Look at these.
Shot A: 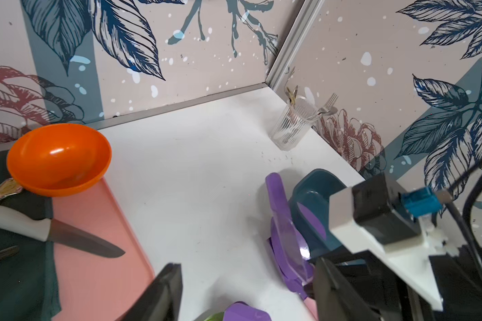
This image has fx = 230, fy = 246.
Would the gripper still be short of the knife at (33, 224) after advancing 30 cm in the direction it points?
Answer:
No.
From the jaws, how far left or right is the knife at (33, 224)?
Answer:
Left 27.0 cm.
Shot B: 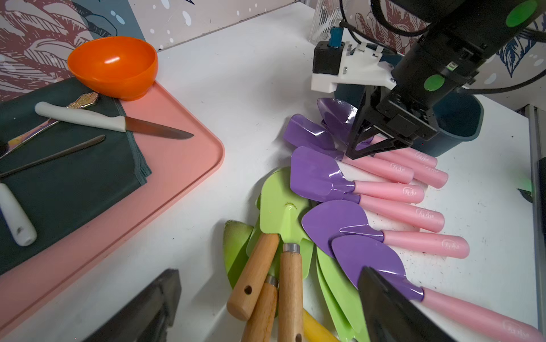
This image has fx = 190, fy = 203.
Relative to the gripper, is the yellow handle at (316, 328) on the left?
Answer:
No.
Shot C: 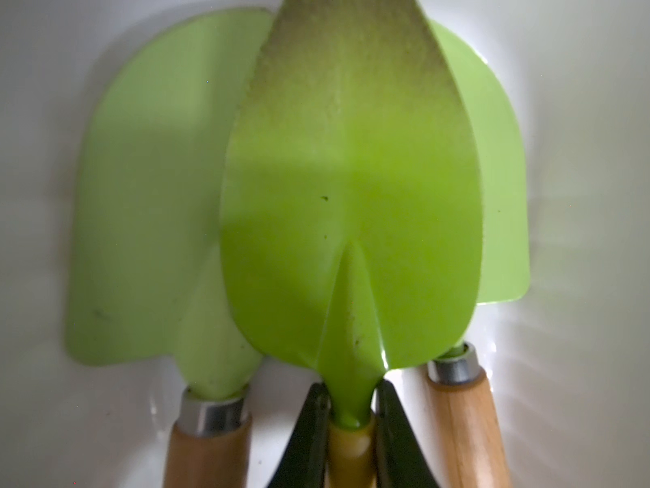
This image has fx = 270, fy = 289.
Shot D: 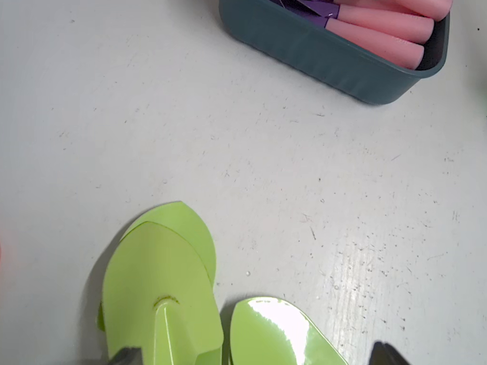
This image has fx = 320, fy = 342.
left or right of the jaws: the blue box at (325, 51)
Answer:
Right.
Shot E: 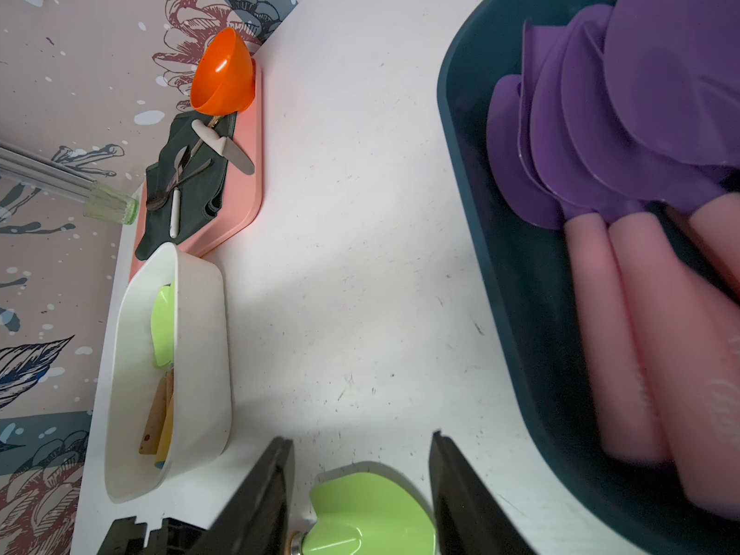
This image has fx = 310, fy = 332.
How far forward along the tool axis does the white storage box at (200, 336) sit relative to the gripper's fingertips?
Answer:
20.4 cm.
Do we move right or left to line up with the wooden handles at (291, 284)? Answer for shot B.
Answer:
Right.
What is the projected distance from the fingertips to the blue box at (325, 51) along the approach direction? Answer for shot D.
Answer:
26.1 cm.
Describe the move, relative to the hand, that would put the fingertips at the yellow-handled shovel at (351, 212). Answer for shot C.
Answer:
Left 0.0 cm, then up 6.2 cm, then forward 0.4 cm.
